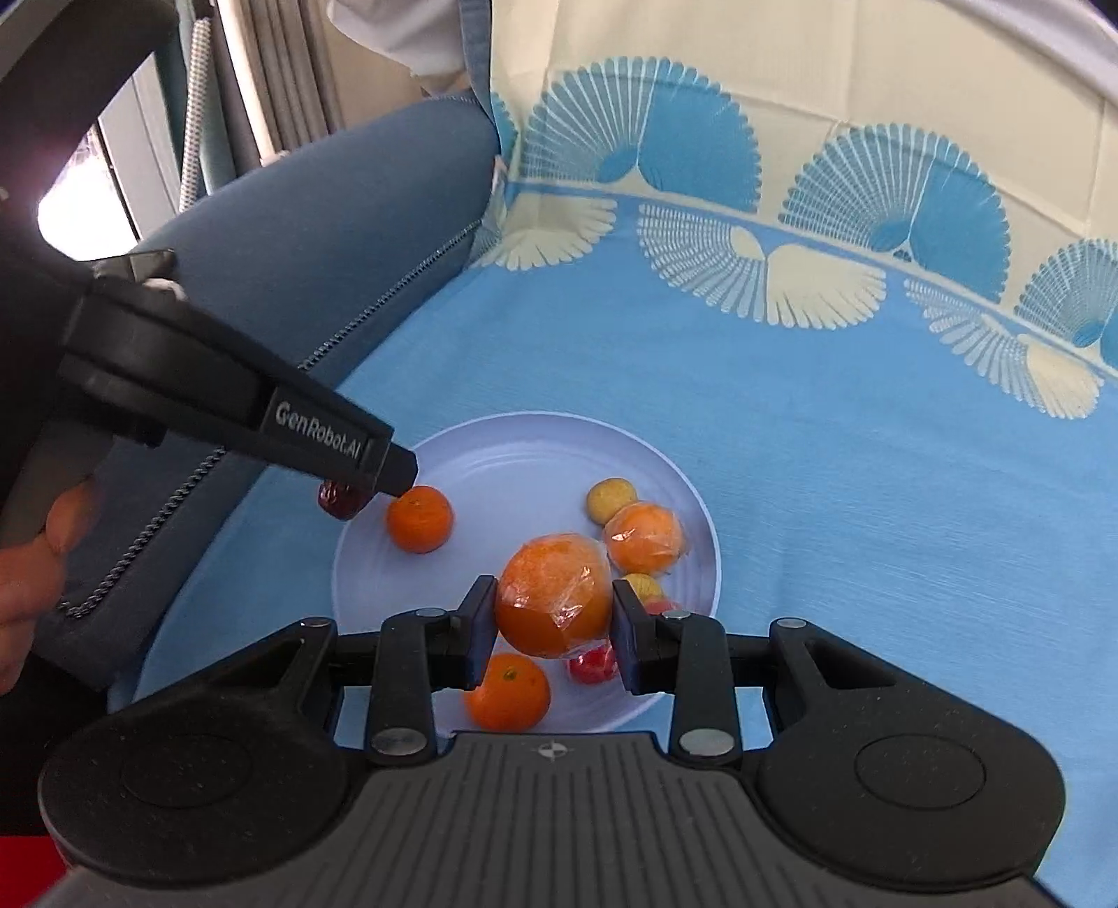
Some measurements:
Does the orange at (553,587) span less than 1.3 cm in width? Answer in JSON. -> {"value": false}
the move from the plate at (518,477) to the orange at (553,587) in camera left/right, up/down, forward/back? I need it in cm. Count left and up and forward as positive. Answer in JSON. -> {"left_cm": -2.2, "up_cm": -2.4, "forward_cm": -18.9}
